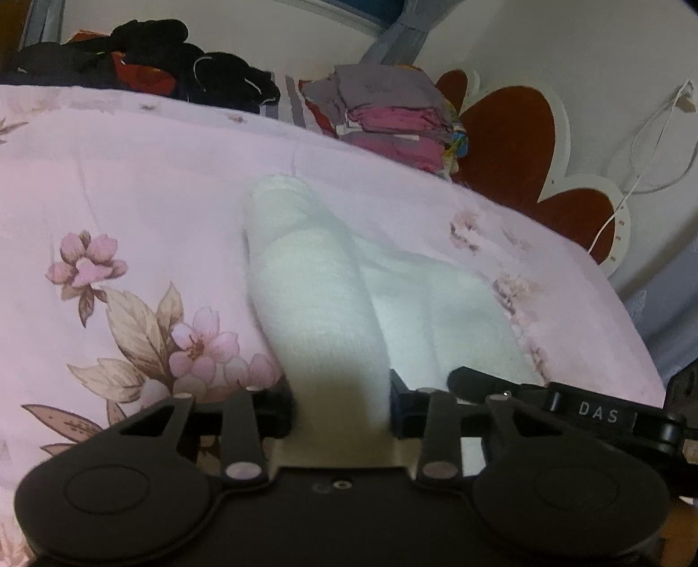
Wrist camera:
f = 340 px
Identify the one closer to the camera: the pink floral bedsheet seen at column 127, row 194 or the spot at pixel column 89, row 394.
the spot at pixel column 89, row 394
Relative to the camera, is the spot at pixel column 476, row 154 nearer than the spot at pixel column 241, row 167? Yes or no?
no
Need depth of the spot at pixel column 364, row 129 from the camera.
115.1 centimeters
Give the depth of the spot at pixel column 325, row 360 relative to the camera.
13.7 centimeters
Camera distance of the spot at pixel column 603, row 175?
90.0 centimeters
